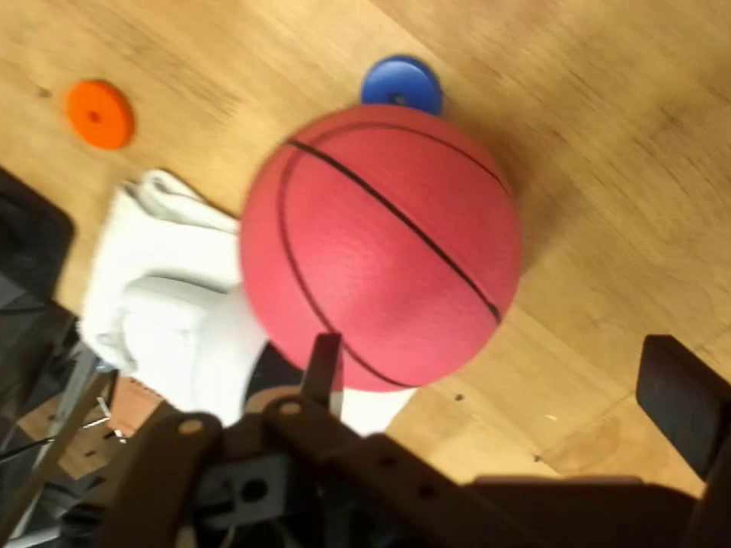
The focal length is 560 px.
Checking the orange disc at 100,115 against the blue disc at 403,82, the farther from the camera turns out to be the orange disc.
The orange disc at 100,115 has a width of 39 mm.
